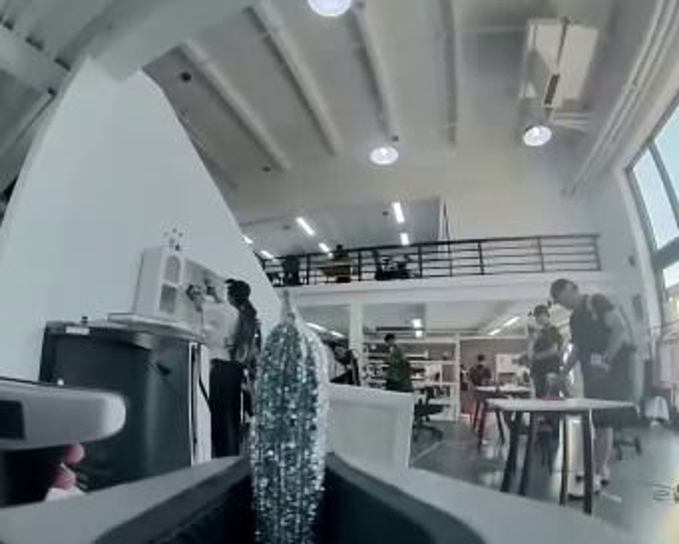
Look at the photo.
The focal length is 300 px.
Compare the depth of the spot at 347,427 and the spot at 152,387. Which is farther?
A: the spot at 152,387
B: the spot at 347,427
A
Compare the depth of the spot at 174,270 and the spot at 508,110. Which is farther?
A: the spot at 174,270
B: the spot at 508,110
B
Compare the depth of the spot at 150,385 and the spot at 437,210. Which is farther?
A: the spot at 437,210
B: the spot at 150,385
A
Along the viewing direction, how far away is the spot at 281,264?
A: 6.8 m
B: 13.4 m
A
